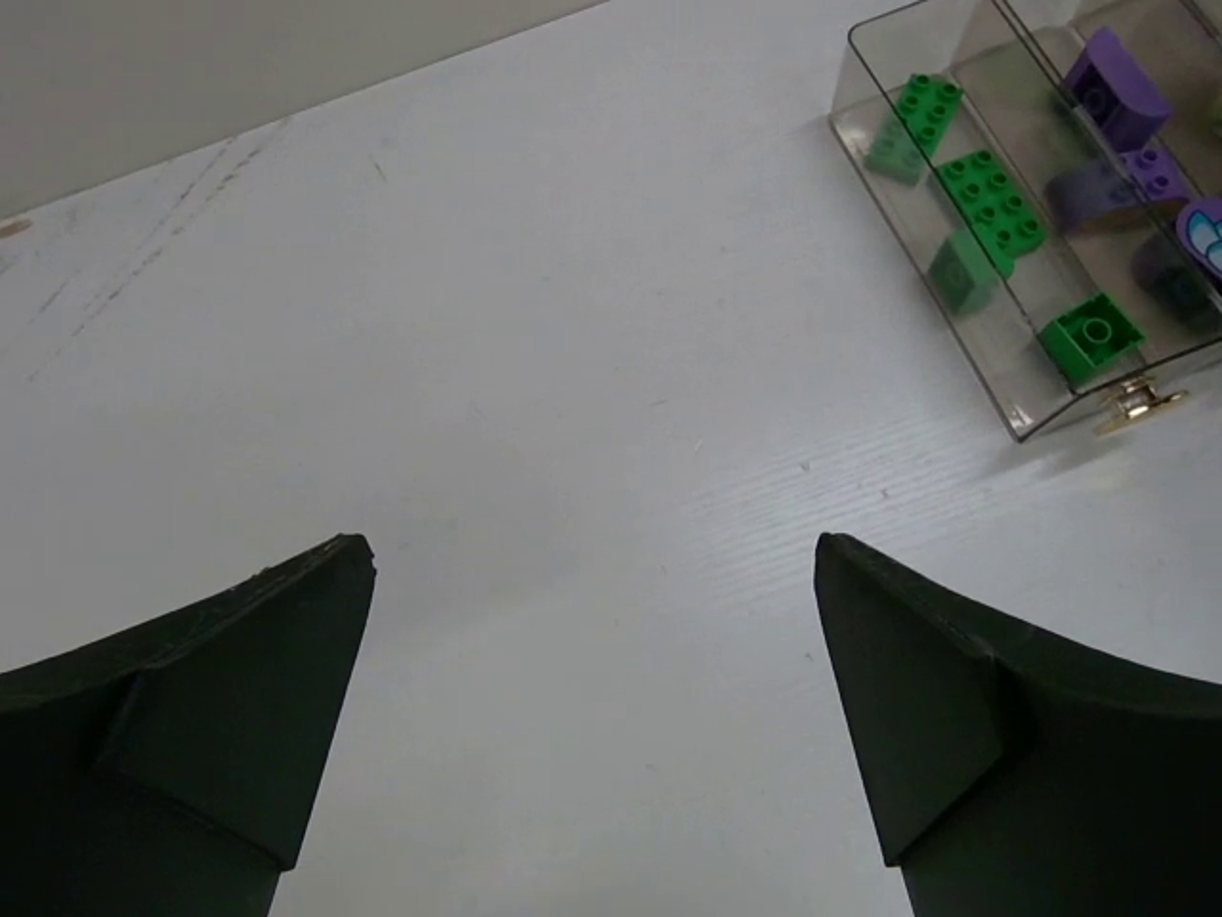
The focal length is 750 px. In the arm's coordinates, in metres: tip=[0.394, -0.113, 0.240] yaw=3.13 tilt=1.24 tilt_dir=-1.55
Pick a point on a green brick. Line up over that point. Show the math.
Green brick: at (1093, 335)
Going straight down, the gripper lands at: (648, 663)
Error right in the image ~ 0.221 m
Error up in the image ~ 0.150 m
Image right, in the arm's axes = (cos(yaw), sin(yaw)) = (cos(3.13), sin(3.13)) = (-1.000, 0.012)
Image up, in the arm's axes = (-sin(yaw), cos(yaw)) = (-0.012, -1.000)
Move = error right * image right + error up * image up = 0.221 * (-1.000, 0.012) + 0.150 * (-0.012, -1.000) = (-0.223, -0.147) m
New position = tip + move = (0.394, -0.113) + (-0.223, -0.147) = (0.171, -0.260) m
Length of the move = sqrt((-0.223)**2 + (-0.147)**2) = 0.267 m
Lined up already (within 0.02 m)? 0.267 >= 0.02, so no
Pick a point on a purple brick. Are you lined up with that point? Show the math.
Purple brick: at (1104, 77)
Going straight down, the gripper lands at: (648, 663)
Error right in the image ~ 0.238 m
Error up in the image ~ 0.276 m
Image right, in the arm's axes = (cos(yaw), sin(yaw)) = (cos(3.13), sin(3.13)) = (-1.000, 0.012)
Image up, in the arm's axes = (-sin(yaw), cos(yaw)) = (-0.012, -1.000)
Move = error right * image right + error up * image up = 0.238 * (-1.000, 0.012) + 0.276 * (-0.012, -1.000) = (-0.241, -0.273) m
New position = tip + move = (0.394, -0.113) + (-0.241, -0.273) = (0.153, -0.386) m
Length of the move = sqrt((-0.241)**2 + (-0.273)**2) = 0.364 m
Lined up (within 0.02 m)? 0.364 >= 0.02, so no
